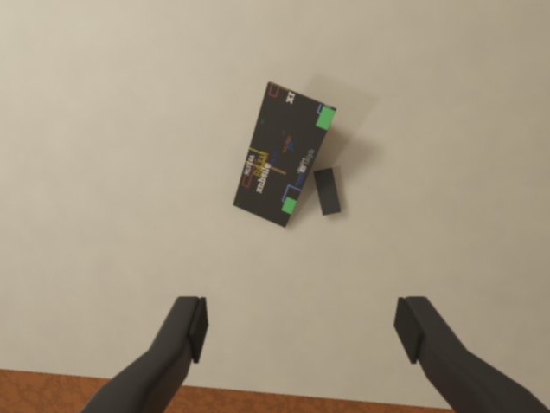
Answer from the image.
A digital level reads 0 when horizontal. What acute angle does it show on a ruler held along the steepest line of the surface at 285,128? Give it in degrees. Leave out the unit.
21

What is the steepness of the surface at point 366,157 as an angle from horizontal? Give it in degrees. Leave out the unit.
0

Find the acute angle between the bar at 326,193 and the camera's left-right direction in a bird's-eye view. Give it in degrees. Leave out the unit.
77

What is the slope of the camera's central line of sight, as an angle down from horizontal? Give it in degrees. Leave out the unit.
76

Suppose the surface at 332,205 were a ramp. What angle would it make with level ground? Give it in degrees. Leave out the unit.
0

